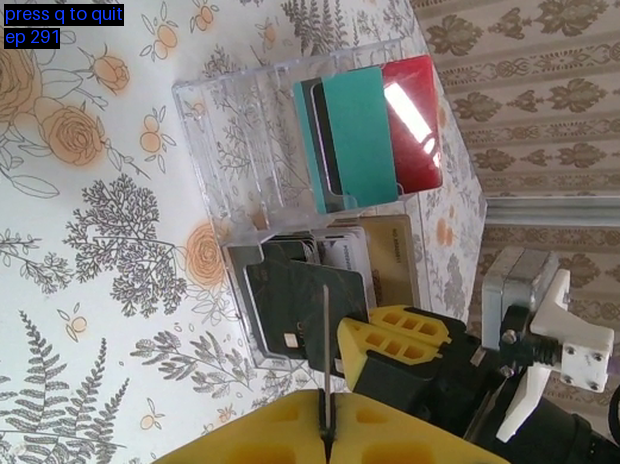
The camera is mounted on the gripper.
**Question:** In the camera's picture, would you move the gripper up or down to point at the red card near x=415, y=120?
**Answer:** up

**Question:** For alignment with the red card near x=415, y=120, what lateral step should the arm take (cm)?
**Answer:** right by 5.9 cm

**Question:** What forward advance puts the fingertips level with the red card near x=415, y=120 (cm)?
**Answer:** 23.0 cm

